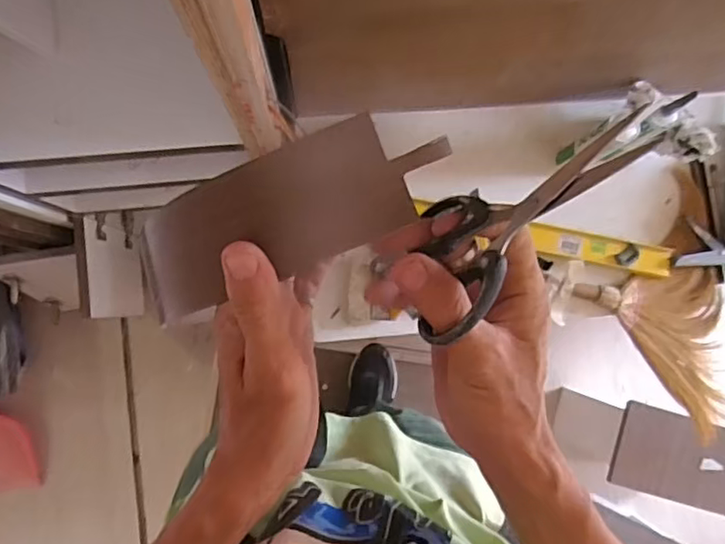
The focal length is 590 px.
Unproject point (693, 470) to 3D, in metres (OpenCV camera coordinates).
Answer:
(0.795, 0.476, 1.414)

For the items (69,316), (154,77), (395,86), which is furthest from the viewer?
(69,316)

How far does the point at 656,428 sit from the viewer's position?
1.401 m

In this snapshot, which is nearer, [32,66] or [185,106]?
[32,66]

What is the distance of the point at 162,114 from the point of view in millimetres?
1005

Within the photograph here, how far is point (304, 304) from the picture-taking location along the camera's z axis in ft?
1.119

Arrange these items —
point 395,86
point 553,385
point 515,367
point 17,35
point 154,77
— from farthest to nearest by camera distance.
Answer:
point 553,385 → point 395,86 → point 154,77 → point 17,35 → point 515,367

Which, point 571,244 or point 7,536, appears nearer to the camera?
point 571,244

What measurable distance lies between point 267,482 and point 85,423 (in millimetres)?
1731

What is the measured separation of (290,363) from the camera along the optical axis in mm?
262

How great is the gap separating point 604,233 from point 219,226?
0.987 m

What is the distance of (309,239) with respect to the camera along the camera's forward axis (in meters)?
0.267

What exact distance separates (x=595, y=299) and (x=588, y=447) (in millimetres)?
898

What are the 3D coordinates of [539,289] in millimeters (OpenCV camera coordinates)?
(89, 9, 296)

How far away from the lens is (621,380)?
1885 mm

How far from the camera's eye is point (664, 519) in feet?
6.118

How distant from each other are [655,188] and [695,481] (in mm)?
766

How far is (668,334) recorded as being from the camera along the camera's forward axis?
3.579 feet

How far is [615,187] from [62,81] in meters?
0.963

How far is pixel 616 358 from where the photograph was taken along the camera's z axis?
187.4 cm

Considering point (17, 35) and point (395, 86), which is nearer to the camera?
point (17, 35)

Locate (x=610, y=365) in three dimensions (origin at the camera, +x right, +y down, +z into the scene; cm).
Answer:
(79.2, 29.9, 187.9)

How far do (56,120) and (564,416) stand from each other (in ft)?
5.231
